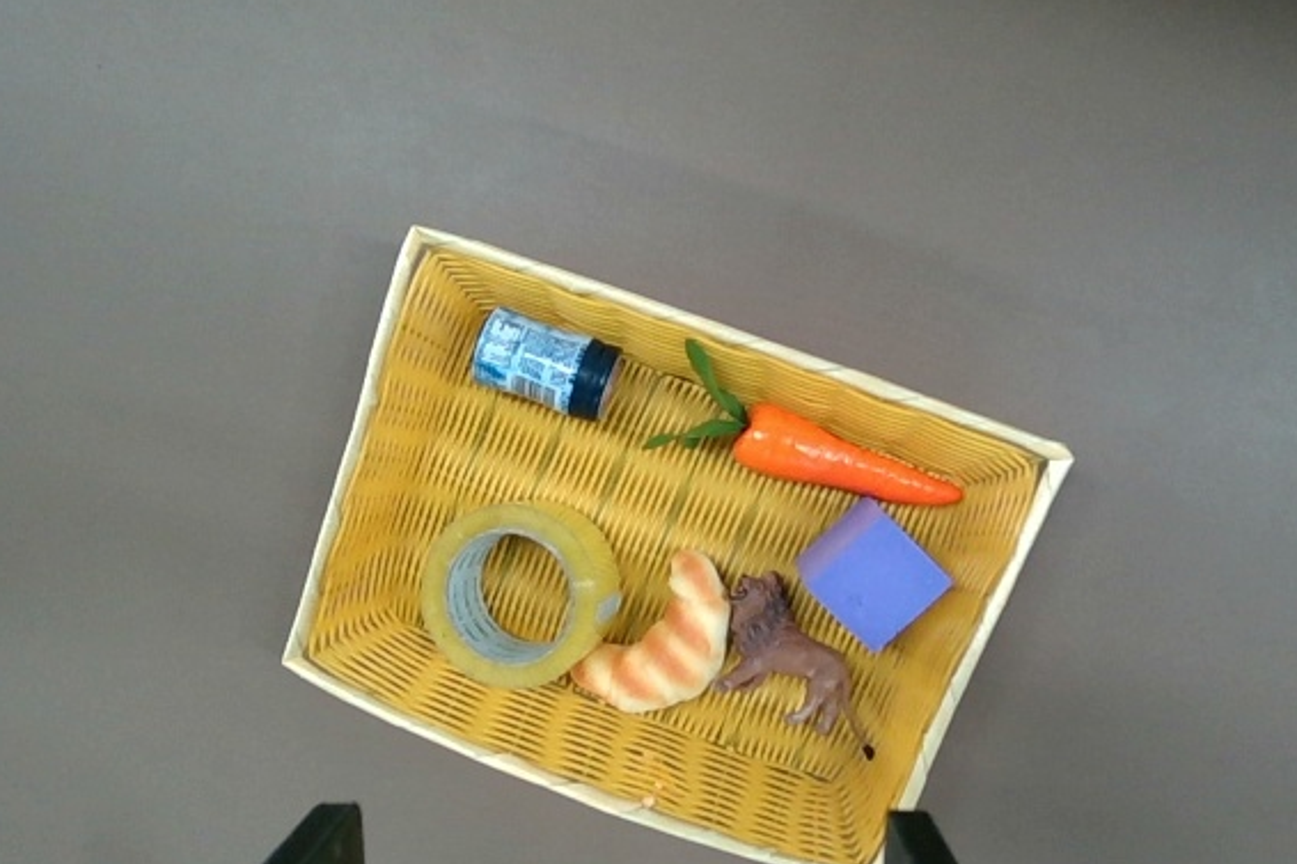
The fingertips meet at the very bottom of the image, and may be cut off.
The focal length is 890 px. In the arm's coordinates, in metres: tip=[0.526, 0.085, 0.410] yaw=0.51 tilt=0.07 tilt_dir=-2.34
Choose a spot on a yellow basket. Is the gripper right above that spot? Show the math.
Yellow basket: pixel (344, 530)
Spot straight below the gripper: (709, 514)
Gap right in the picture ~ -0.218 m
Gap up in the picture ~ -0.003 m
Picture right, in the arm's axes = (cos(yaw), sin(yaw)) = (cos(0.51), sin(0.51)) = (0.873, 0.488)
Picture up, in the arm's axes = (-sin(yaw), cos(yaw)) = (-0.488, 0.873)
Move = gap right * picture right + gap up * picture up = -0.218 * (0.873, 0.488) + (-0.003) * (-0.488, 0.873) = (-0.189, -0.109) m
Goal = tip + move = (0.526, 0.085) + (-0.189, -0.109) = (0.337, -0.024) m
Distance to move = sqrt((-0.189)**2 + (-0.109)**2) = 0.218 m
Lined up (within 0.02 m)? 0.218 >= 0.02, so no
